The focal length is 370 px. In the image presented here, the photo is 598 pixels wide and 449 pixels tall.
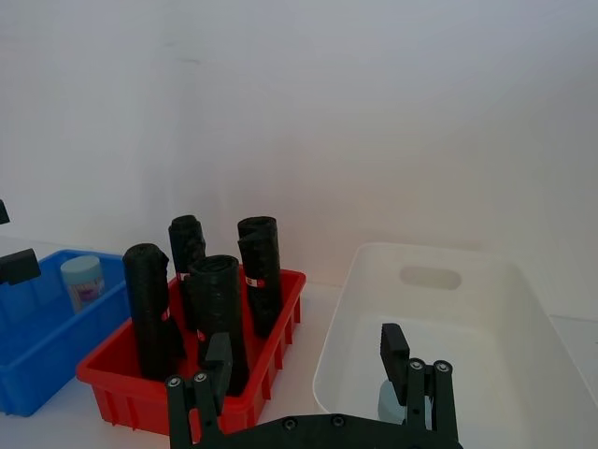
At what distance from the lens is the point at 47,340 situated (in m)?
0.39

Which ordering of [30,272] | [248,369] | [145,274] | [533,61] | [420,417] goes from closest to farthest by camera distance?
1. [420,417]
2. [30,272]
3. [145,274]
4. [248,369]
5. [533,61]

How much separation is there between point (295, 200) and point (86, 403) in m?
0.38

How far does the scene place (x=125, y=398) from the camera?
338mm

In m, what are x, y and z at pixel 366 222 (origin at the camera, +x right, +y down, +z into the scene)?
(0.105, -0.004, 0.564)

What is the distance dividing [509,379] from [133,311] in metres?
0.41

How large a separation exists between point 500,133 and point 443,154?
72 millimetres

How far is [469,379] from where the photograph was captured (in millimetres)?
414

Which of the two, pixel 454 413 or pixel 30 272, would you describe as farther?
pixel 30 272

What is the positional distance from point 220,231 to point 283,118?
229 mm

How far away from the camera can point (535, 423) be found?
33.2 centimetres

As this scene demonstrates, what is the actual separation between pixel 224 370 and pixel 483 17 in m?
0.48

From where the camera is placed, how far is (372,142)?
1.699 feet

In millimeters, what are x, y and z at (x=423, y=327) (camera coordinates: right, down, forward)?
(171, 139, 497)

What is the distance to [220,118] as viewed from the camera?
568 mm

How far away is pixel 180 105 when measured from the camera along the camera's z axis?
57.9 centimetres

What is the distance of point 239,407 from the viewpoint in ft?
1.01

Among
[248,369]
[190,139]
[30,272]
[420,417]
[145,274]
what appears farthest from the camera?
[190,139]

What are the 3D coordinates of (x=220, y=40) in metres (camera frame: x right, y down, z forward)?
(-0.110, -0.265, 0.526)

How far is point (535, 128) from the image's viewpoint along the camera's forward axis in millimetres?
453

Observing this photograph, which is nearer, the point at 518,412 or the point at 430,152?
the point at 518,412

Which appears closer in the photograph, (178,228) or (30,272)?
(30,272)

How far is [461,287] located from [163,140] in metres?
0.51
